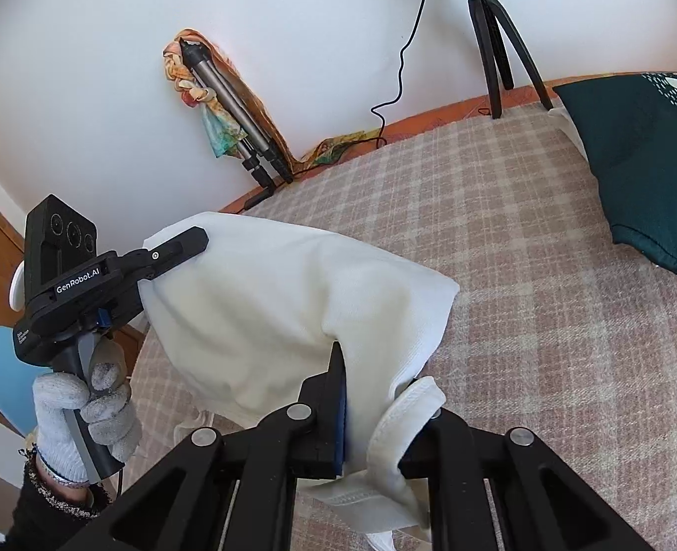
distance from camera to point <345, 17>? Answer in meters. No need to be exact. 0.32 m
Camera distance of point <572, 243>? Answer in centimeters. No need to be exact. 19 cm
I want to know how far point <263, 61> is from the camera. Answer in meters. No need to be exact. 0.40 m
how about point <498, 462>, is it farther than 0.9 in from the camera Yes
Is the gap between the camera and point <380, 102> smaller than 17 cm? No
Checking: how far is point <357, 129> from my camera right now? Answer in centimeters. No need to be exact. 46 cm
